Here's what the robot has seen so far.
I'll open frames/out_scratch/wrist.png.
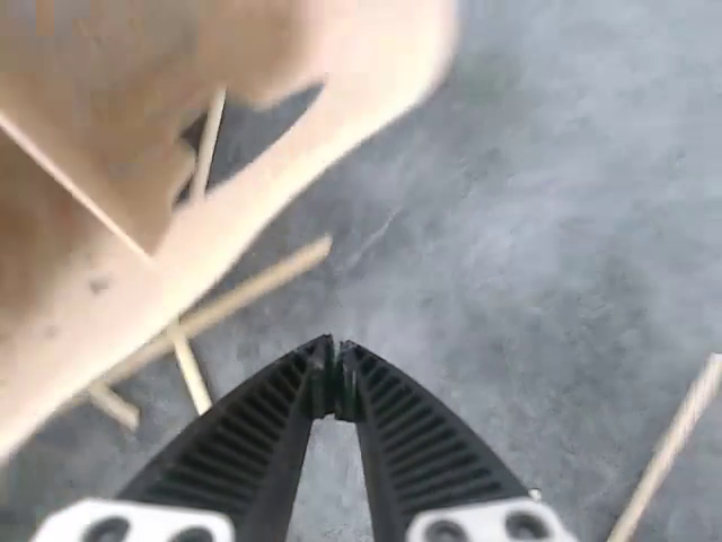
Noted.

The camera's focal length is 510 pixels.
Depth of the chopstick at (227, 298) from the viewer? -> 216 millimetres
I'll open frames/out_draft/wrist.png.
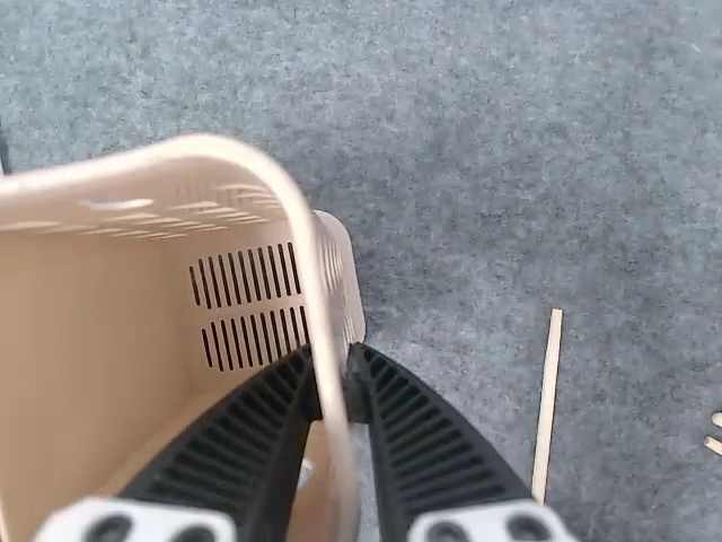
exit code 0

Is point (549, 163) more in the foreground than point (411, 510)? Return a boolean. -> False
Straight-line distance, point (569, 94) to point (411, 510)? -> 224 millimetres
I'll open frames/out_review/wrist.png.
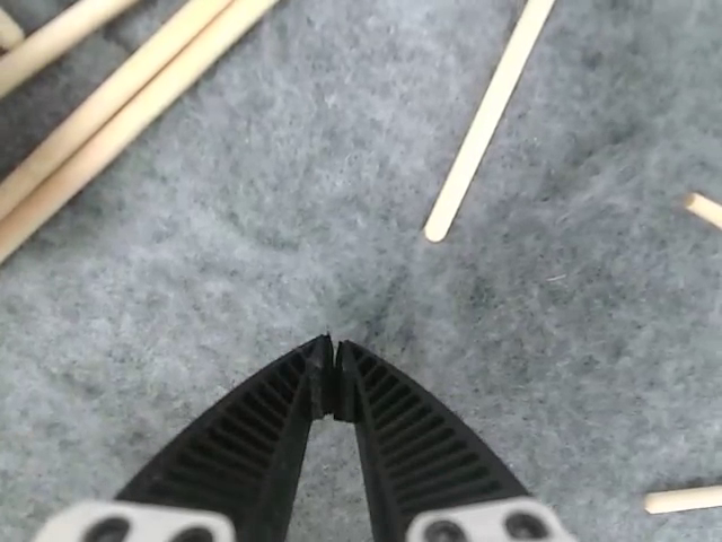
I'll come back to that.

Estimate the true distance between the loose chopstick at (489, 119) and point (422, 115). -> 16 millimetres
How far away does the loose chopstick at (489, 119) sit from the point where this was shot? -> 126 millimetres
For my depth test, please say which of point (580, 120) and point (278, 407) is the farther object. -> Point (580, 120)
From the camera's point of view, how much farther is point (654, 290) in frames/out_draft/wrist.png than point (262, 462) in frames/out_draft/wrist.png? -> 144 millimetres
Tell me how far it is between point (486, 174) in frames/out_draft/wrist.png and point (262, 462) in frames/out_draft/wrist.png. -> 187 millimetres
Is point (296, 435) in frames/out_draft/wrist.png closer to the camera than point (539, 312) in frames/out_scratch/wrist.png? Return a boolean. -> True
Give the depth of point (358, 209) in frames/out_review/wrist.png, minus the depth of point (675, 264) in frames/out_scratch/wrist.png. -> -111 millimetres
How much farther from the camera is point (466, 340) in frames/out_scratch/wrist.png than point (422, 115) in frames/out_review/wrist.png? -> 100 millimetres
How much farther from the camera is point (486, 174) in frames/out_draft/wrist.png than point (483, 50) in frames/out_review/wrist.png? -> 119 millimetres
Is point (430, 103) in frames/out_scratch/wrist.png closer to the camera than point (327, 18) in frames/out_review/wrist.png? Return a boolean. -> False
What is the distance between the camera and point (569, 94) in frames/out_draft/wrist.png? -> 246 millimetres
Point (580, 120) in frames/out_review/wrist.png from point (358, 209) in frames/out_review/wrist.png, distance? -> 61 millimetres
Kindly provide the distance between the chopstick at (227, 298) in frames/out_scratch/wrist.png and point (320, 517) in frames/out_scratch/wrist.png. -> 99 millimetres
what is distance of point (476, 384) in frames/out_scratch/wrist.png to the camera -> 224 millimetres
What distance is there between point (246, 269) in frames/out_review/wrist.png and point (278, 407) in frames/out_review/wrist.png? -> 37 millimetres
